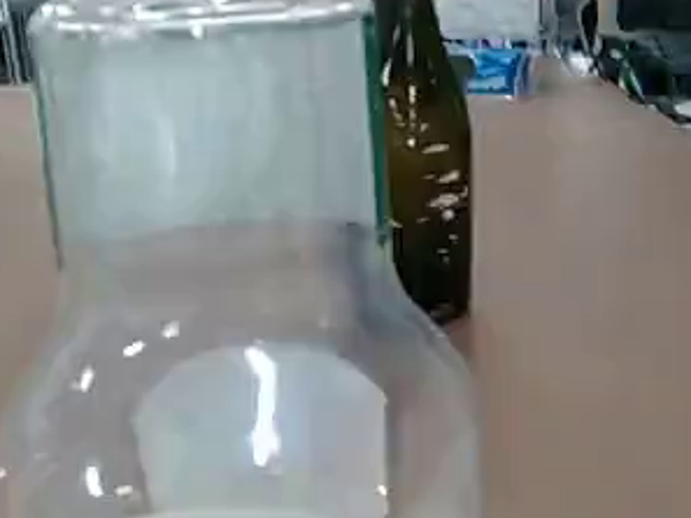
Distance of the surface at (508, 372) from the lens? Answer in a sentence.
It's 547mm away.

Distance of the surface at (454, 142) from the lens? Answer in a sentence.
It's 582mm away.

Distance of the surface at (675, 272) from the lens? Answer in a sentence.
It's 683mm away.

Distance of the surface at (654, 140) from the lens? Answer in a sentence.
It's 1074mm away.

